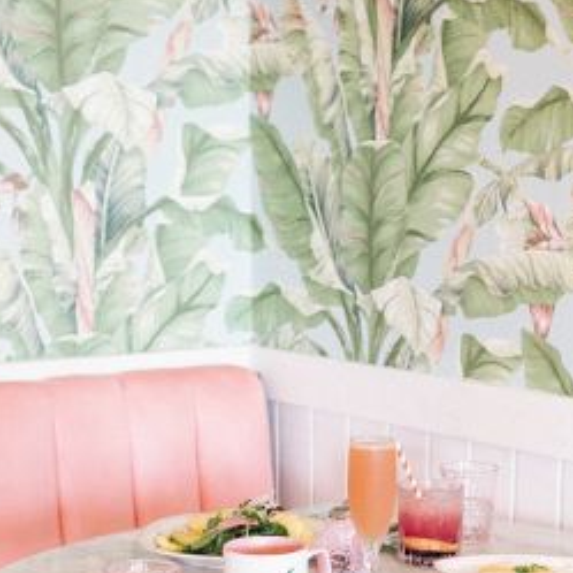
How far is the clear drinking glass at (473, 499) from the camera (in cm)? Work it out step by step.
Endpoints: (466, 460), (483, 545)
Real span ≈ 13.6 cm
Span in pixels = √((483 − 466)² + (545 − 460)²) = 87 px
Focal length ≈ 1610 px
Distance = focal length × real span / span in pixels = 1610 × 13.6 / 87 = 251.7 cm
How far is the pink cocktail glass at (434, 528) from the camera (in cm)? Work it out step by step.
Endpoints: (431, 483), (431, 563)
Real span ≈ 11.7 cm
Span in pixels = 563 − 483 = 80 px
Distance = focal length × real span / span in pixels = 1610 × 11.7 / 80 = 235.5 cm
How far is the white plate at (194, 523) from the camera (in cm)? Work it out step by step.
Endpoints: (140, 542), (318, 537)
Real span ≈ 26.8 cm
Span in pixels = √((318 − 140)² + (542 − 537)²) = 178 px
Distance = focal length × real span / span in pixels = 1610 × 26.8 / 178 = 242.4 cm
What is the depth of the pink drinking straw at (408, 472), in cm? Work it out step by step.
Endpoints: (395, 443), (422, 491)
Real span ≈ 8.1 cm
Span in pixels = √((422 − 395)² + (491 − 443)²) = 55 px
Distance = focal length × real span / span in pixels = 1610 × 8.1 / 55 = 237.1 cm
